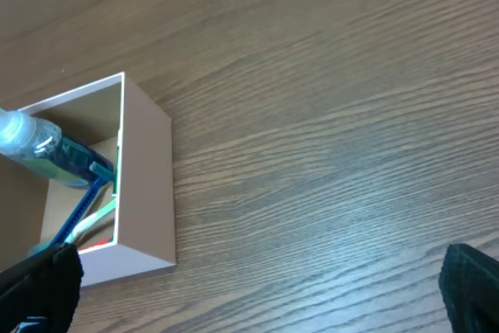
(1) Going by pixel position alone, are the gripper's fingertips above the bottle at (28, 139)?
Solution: no
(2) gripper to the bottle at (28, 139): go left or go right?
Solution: left
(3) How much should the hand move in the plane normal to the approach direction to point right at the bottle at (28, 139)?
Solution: 233 millimeters to the left; 101 millimeters down
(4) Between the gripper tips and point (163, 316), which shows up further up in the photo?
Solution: the gripper tips
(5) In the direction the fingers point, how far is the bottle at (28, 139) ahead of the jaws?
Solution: 272 millimeters
